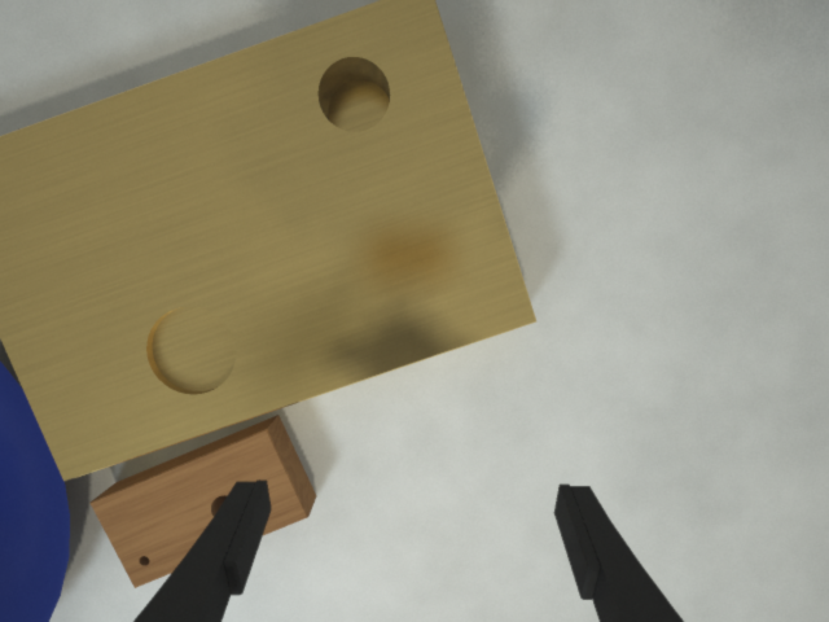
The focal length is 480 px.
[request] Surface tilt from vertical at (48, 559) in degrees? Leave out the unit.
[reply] 68
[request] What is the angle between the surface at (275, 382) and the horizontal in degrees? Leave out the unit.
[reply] 0
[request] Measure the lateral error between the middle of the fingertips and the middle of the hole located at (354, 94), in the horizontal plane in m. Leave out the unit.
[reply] 0.11
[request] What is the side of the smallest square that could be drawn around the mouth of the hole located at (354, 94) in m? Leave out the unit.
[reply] 0.03
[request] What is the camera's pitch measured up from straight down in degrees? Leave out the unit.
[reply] 6
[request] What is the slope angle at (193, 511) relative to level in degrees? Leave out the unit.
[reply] 0
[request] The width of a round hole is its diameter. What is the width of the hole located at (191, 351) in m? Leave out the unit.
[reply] 0.03
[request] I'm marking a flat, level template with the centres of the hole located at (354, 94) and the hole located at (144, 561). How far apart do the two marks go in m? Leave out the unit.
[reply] 0.21
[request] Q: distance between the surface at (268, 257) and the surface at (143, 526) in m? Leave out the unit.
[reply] 0.13
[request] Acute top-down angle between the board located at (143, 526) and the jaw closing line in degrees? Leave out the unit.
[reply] 24
